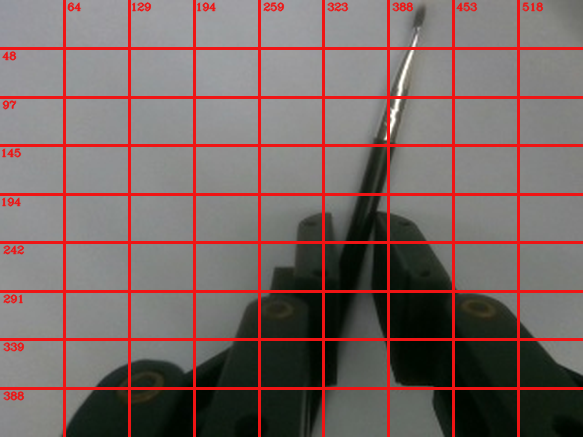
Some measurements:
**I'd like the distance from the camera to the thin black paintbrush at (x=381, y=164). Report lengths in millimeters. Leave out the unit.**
110

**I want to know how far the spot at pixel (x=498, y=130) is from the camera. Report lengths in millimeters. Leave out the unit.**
107

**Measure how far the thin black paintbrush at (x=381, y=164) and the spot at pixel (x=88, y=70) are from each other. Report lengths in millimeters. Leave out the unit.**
88

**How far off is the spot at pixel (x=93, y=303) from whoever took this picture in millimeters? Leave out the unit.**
120

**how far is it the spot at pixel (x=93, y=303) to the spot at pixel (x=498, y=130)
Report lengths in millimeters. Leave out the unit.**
127

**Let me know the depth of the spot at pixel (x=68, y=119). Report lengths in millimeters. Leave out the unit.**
117

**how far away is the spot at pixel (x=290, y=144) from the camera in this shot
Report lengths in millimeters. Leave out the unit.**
113

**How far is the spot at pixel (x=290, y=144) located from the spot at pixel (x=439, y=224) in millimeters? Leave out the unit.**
48

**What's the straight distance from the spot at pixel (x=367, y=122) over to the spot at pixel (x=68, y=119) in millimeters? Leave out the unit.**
86

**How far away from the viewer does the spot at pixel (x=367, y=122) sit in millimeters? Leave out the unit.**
110

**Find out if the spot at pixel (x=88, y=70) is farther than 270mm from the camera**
No.

